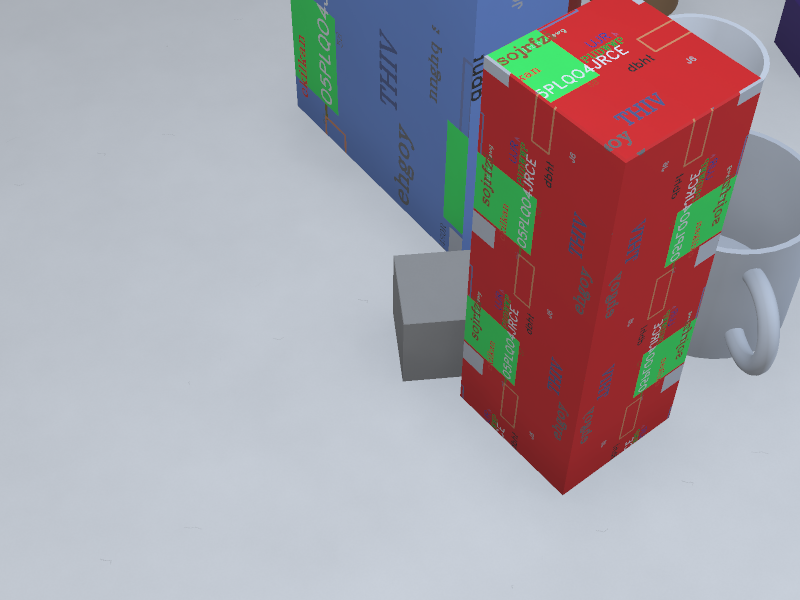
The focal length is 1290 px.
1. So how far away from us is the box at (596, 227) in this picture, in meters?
0.47 m.
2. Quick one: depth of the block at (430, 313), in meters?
0.62 m.
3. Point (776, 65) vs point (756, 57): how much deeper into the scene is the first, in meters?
0.12 m.
